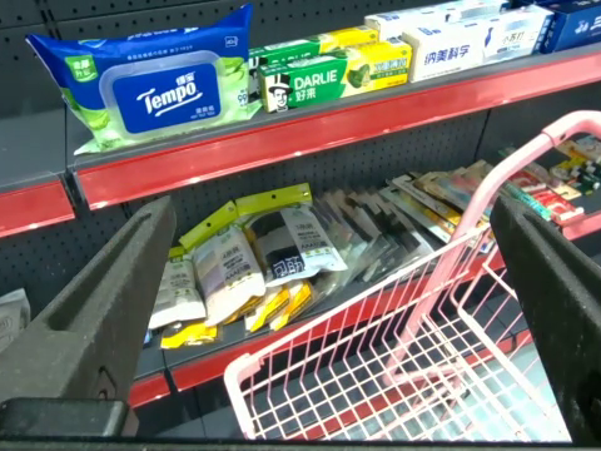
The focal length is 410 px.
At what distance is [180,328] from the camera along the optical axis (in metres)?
0.752

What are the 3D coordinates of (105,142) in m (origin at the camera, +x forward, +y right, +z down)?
(0.400, -0.189, -0.081)

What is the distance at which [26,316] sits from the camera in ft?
2.460

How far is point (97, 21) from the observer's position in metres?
0.585

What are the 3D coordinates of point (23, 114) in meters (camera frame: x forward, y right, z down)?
(0.491, -0.332, -0.133)

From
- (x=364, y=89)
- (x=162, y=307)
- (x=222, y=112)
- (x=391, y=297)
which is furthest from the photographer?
(x=391, y=297)

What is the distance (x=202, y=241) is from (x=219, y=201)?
0.090 m

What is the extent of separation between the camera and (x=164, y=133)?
0.418m

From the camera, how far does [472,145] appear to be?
1.066m

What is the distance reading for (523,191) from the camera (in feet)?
3.008

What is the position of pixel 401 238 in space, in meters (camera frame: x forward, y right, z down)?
(0.963, 0.238, 0.030)

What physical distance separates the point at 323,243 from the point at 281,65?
41.6cm

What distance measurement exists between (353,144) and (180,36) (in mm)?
573

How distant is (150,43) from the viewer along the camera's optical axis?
0.364 metres

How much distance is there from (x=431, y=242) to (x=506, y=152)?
13.72 inches

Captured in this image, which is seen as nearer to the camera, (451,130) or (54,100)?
(54,100)

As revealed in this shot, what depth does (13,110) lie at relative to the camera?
496 mm

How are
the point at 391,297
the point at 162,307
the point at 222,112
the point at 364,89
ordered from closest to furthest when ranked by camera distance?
the point at 222,112
the point at 364,89
the point at 162,307
the point at 391,297

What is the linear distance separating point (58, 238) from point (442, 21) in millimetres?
753

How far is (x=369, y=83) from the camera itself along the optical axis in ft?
1.702

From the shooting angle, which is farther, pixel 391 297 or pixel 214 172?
pixel 391 297

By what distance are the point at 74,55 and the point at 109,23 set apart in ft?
0.996

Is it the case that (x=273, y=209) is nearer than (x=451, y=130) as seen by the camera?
Yes
